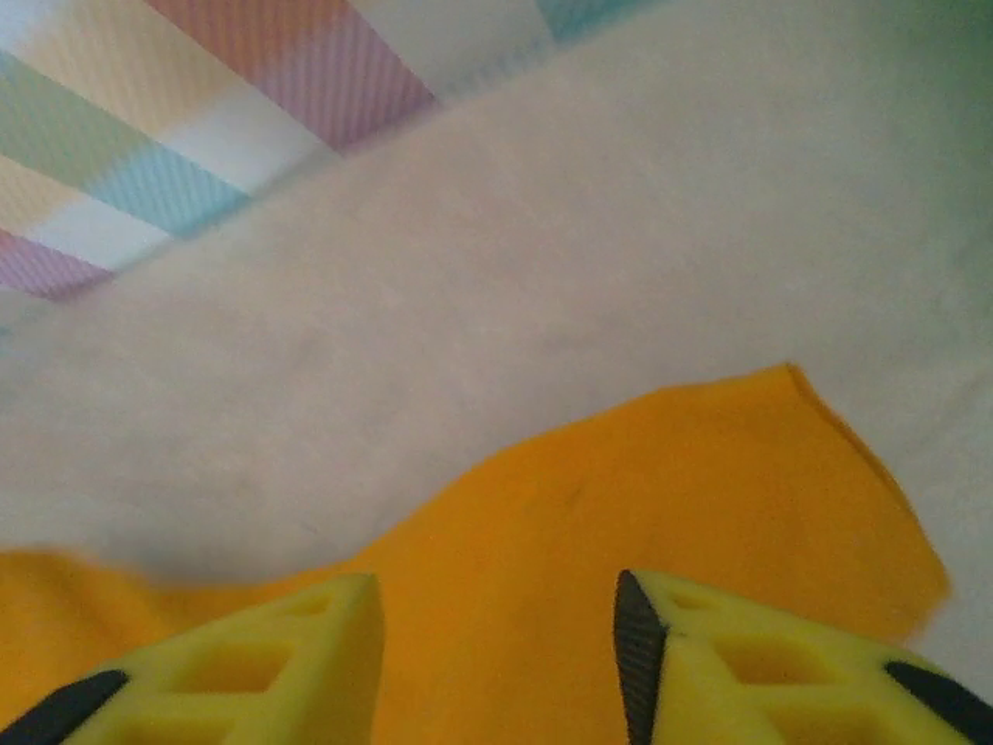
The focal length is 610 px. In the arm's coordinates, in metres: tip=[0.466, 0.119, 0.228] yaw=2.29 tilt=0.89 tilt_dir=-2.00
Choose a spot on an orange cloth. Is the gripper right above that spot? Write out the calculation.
Orange cloth: pixel (733, 485)
Where the gripper would land: (711, 587)
Gap right in the image ≈ 0.015 m
Gap up in the image ≈ 0.043 m
Image right, in the arm's axes = (cos(yaw), sin(yaw)) = (cos(2.29), sin(2.29)) = (-0.659, 0.752)
Image up, in the arm's axes = (-sin(yaw), cos(yaw)) = (-0.752, -0.659)
Move = gap right · image right + gap up · image up = 0.015 · (-0.659, 0.752) + 0.043 · (-0.752, -0.659) = (-0.042, -0.017) m
Target = tip + move = (0.466, 0.119) + (-0.042, -0.017) = (0.424, 0.102) m
Length of the move = √((-0.042)² + (-0.017)²) = 0.045 m
Lined up (within 0.02 m)? 0.045 ≥ 0.02, so no
